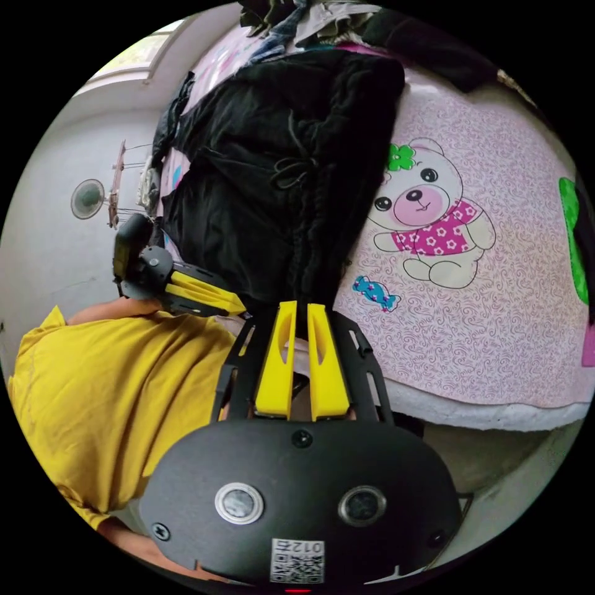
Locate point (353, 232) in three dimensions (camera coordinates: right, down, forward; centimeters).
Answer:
(5.8, -7.6, 17.3)

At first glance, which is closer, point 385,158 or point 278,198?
point 385,158

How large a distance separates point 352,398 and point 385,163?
0.209 meters

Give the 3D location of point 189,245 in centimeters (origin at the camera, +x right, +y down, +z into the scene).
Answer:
(-30.8, -16.1, 41.8)

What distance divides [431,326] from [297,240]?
17.0 centimetres

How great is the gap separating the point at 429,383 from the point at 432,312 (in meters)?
0.082

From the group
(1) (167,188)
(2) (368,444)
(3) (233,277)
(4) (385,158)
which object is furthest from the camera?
(1) (167,188)

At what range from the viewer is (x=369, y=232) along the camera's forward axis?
6.52 inches

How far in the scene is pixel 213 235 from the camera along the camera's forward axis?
327 millimetres

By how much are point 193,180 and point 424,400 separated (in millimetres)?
660

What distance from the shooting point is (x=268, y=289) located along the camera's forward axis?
0.785 feet

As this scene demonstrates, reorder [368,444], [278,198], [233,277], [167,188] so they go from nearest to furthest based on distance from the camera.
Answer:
[368,444] < [278,198] < [233,277] < [167,188]

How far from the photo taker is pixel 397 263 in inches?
6.09

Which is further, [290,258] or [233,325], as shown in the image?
[233,325]

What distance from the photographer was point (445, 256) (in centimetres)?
12.3

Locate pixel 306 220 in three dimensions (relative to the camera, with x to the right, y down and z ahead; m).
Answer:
(0.008, -0.088, 0.176)

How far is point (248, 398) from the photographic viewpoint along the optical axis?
2.37 inches

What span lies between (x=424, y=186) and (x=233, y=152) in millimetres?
298

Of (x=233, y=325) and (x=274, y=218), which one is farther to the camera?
(x=233, y=325)

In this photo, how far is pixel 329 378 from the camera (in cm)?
6.9

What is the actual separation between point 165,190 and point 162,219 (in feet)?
0.568

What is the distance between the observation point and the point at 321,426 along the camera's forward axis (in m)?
0.047

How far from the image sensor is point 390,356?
0.580 ft
